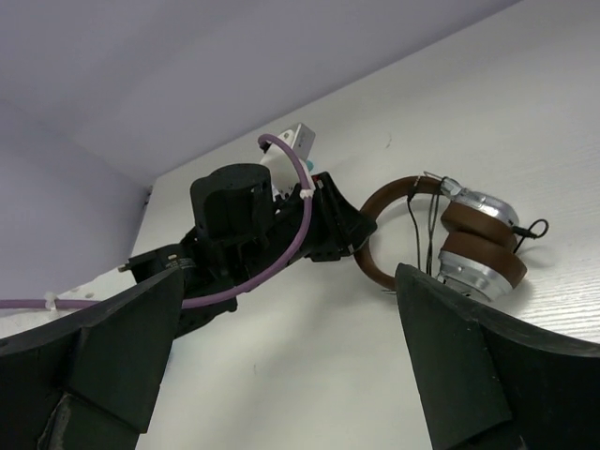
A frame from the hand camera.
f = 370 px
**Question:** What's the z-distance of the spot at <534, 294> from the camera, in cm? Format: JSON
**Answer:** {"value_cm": 36}

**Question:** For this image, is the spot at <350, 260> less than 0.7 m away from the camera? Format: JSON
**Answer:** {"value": true}

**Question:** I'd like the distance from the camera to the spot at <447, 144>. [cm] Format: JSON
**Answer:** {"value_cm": 51}

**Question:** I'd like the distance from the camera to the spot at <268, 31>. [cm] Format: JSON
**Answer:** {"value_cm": 63}

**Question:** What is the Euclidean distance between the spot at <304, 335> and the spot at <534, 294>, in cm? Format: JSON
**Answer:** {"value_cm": 27}

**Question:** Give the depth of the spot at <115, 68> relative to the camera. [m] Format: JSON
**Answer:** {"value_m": 0.71}

